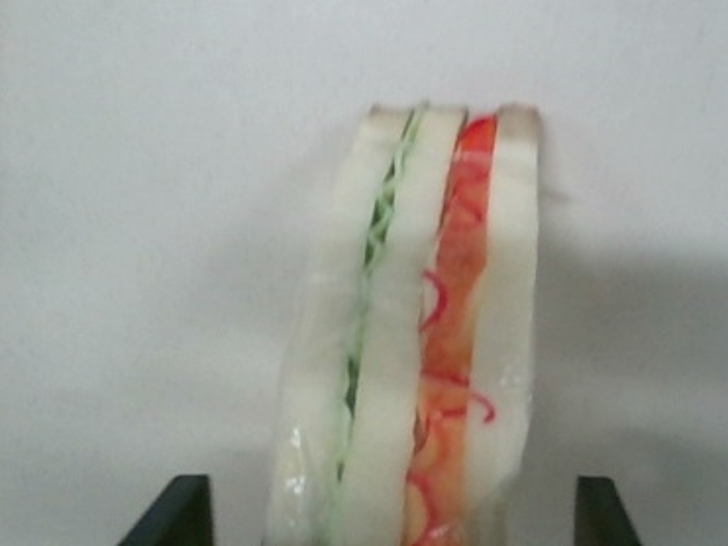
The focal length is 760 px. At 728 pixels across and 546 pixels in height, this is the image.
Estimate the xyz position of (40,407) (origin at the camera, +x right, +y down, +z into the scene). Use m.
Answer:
(-0.095, 0.040, 0.238)

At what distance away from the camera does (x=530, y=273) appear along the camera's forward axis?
151 mm

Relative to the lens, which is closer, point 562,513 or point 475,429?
point 475,429

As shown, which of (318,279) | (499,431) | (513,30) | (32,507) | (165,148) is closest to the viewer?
(499,431)

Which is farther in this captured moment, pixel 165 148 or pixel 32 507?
pixel 32 507

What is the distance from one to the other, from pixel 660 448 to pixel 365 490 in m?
0.112

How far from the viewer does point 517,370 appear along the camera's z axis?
0.464 ft

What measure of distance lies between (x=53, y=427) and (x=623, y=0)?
0.663 ft

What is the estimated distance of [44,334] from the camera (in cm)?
23.3

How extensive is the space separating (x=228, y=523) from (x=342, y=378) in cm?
10.9

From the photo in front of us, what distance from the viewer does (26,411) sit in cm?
23.9

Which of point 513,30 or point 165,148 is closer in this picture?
point 513,30

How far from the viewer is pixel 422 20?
0.199 m

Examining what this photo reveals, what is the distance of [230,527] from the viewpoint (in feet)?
0.770

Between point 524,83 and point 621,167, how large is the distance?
3.4cm

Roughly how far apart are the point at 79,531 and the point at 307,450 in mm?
133

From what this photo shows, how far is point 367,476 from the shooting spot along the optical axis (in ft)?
0.452

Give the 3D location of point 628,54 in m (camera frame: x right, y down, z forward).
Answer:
(0.070, -0.058, 0.192)

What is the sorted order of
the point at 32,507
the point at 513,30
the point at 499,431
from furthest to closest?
the point at 32,507
the point at 513,30
the point at 499,431

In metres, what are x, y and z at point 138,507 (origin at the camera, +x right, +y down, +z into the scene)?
(-0.067, 0.070, 0.238)

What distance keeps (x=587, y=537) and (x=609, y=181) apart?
0.100 metres

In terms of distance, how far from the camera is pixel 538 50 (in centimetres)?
19.5

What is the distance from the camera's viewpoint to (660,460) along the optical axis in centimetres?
21.1
